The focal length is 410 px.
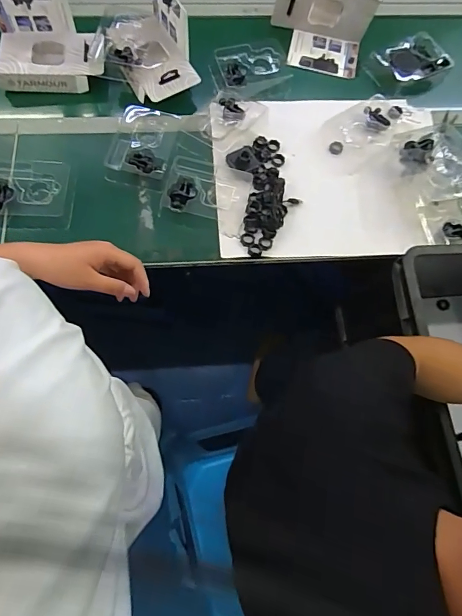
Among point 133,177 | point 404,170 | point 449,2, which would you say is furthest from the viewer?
point 449,2

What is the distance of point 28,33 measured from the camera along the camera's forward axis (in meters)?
0.778

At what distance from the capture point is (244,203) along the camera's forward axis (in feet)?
2.598

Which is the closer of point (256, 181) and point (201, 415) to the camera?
point (256, 181)

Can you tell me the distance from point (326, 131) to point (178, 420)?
1001 mm

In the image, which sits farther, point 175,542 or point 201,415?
point 201,415

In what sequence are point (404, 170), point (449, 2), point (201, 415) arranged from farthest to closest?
point (201, 415), point (449, 2), point (404, 170)

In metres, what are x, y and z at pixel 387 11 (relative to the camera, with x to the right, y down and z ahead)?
(0.401, -0.761, 0.985)

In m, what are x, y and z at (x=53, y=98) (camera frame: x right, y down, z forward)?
(-0.393, -0.463, 0.812)

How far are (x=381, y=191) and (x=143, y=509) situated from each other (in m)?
0.697

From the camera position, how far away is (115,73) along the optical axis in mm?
780

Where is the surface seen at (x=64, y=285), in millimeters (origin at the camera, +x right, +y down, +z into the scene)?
(-193, -28, 458)

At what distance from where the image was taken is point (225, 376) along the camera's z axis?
1.457 metres

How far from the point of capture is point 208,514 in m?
0.883

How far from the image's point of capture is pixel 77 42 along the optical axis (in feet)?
2.611

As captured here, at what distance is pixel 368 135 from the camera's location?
84.4 centimetres

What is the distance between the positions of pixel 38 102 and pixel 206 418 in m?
1.061

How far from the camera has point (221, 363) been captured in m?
1.470

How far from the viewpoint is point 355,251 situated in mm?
797

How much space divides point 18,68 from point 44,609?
918mm

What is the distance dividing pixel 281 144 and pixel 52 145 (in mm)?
479

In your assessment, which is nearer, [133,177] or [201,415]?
[133,177]

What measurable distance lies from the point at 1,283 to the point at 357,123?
80.1 cm
